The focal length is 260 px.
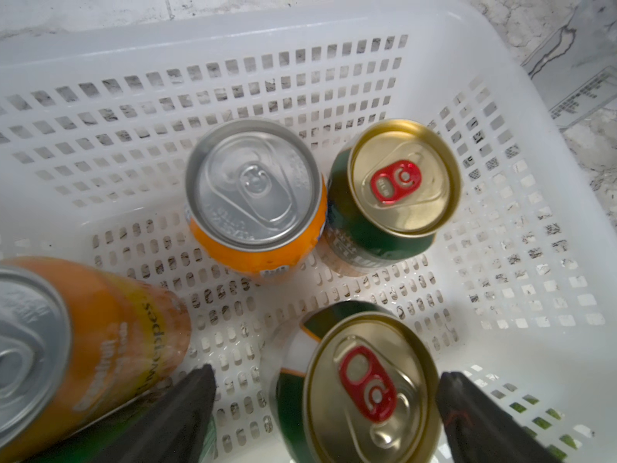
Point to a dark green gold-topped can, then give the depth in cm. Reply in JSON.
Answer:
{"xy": [368, 397], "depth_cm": 9.2}

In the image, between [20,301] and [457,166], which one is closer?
[20,301]

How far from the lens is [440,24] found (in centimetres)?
16.3

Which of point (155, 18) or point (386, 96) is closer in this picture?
point (386, 96)

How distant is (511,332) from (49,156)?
320mm

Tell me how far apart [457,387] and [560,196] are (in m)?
0.13

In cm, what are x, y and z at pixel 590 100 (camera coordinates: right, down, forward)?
(17.2, -7.5, 14.8)

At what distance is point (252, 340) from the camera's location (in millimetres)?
198

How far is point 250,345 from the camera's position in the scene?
19.7 centimetres

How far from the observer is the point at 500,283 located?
17.9 centimetres

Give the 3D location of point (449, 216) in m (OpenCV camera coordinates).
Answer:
(0.062, -0.006, 0.109)

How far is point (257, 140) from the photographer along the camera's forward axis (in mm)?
108

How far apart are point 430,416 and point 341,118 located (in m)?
0.19

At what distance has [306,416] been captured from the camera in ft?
0.29

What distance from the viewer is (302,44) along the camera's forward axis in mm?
157

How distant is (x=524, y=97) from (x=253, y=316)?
225mm

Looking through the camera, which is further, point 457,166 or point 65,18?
point 65,18

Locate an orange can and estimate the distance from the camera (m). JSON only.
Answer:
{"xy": [256, 192], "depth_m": 0.103}

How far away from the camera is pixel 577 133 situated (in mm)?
286

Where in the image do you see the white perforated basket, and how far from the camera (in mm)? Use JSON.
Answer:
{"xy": [231, 35], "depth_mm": 144}
